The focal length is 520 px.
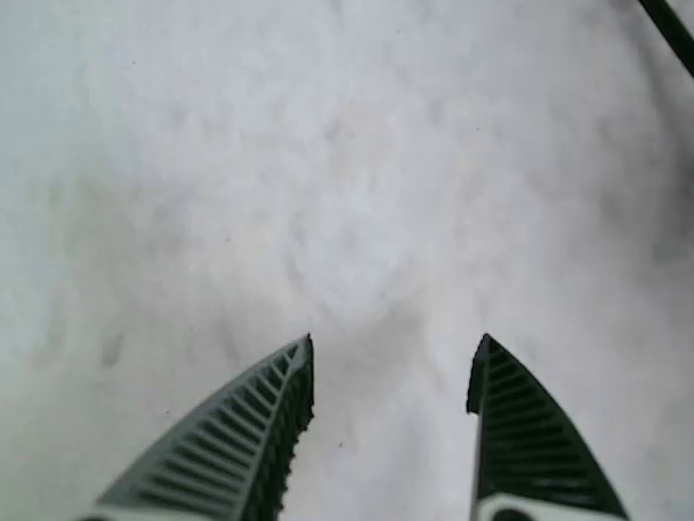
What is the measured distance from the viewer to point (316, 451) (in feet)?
0.45

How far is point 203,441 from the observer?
0.09 metres

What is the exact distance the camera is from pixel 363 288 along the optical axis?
5.46 inches

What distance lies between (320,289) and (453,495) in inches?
2.41

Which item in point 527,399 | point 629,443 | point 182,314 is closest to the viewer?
point 527,399

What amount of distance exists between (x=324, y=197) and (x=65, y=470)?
10.9cm

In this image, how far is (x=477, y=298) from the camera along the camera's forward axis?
0.439 feet

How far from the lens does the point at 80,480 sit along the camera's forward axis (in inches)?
5.82

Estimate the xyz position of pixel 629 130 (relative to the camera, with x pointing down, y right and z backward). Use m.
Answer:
(-0.032, 0.070, -0.131)

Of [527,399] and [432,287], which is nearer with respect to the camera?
[527,399]

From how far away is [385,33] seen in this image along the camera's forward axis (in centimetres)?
14.2

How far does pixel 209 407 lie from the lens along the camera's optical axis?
9.7 centimetres

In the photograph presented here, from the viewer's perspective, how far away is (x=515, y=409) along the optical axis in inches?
3.75

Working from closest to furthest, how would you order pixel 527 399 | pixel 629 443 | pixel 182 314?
pixel 527 399 < pixel 629 443 < pixel 182 314

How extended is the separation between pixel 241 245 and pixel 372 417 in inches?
2.31

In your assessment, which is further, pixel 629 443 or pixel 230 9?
pixel 230 9

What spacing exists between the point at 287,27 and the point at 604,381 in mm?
125

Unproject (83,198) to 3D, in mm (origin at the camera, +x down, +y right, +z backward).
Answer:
(-19, -79, -154)

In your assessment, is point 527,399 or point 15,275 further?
point 15,275

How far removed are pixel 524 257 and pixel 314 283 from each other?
5.5 cm

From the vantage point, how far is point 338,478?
0.14 m

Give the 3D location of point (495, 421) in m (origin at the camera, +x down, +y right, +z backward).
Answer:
(0.028, 0.026, -0.093)
